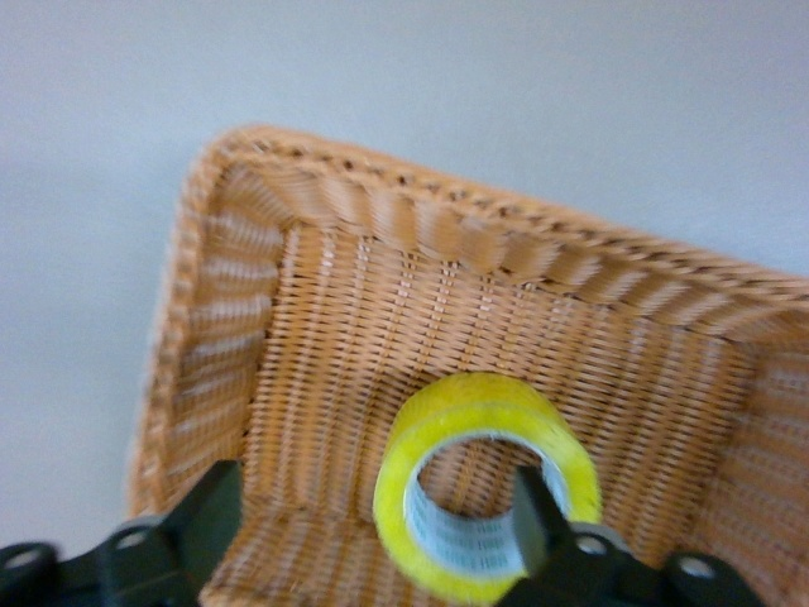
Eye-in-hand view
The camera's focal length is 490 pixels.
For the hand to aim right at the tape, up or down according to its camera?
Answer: down
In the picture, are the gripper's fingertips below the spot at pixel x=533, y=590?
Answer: No
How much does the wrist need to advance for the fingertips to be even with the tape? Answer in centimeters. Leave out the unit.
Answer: 9.4
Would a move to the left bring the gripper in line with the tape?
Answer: No
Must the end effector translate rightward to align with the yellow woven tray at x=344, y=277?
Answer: No
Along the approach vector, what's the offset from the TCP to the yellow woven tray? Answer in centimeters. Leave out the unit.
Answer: 12.2
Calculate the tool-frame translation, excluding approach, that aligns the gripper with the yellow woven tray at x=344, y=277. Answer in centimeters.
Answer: left: 2.6 and up: 7.0
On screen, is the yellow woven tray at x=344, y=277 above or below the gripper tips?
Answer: Above
